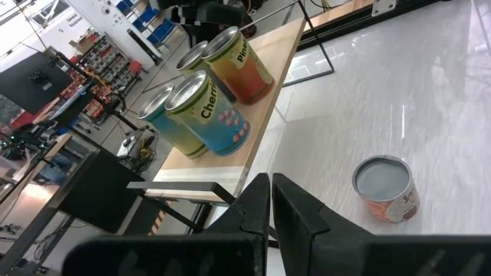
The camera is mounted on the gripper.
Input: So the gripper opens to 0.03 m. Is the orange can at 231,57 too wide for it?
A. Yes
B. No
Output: A.
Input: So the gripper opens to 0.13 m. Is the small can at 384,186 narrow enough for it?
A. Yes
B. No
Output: A.
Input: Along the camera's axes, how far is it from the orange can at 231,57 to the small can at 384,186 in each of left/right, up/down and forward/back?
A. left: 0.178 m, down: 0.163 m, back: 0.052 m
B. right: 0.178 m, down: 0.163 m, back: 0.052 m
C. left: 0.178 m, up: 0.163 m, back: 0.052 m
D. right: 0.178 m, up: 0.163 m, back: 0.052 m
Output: B.
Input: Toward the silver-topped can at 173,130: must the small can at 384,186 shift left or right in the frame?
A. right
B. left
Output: B.
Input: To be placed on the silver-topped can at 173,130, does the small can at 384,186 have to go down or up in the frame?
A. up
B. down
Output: A.
